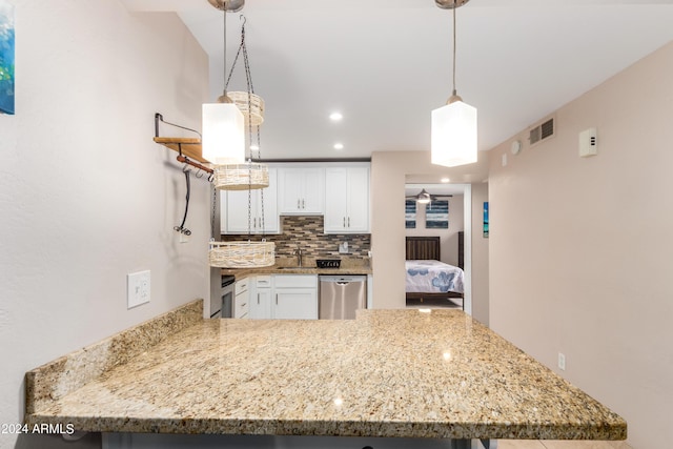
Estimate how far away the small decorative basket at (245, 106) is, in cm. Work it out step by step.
Edge pixels: (238, 91), (259, 125)
Real size ≈ 17.6 cm
Size in pixels = sqrt((259 - 238)^2 + (125 - 91)^2) = 40 px
Focal length ≈ 310 px
Depth = focal length * real size / size in pixels = 310 * 17.6 / 40 = 136.4 cm
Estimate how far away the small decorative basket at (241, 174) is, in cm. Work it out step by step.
Edge pixels: (213, 179), (269, 175)
Real size ≈ 24.2 cm
Size in pixels = sqrt((269 - 213)^2 + (179 - 175)^2) = 56 px
Depth = focal length * real size / size in pixels = 310 * 24.2 / 56 = 134.0 cm
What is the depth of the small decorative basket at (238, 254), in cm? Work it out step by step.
Edge pixels: (208, 254), (275, 254)
Real size ≈ 26.1 cm
Size in pixels = 275 - 208 = 67 px
Depth = focal length * real size / size in pixels = 310 * 26.1 / 67 = 120.8 cm
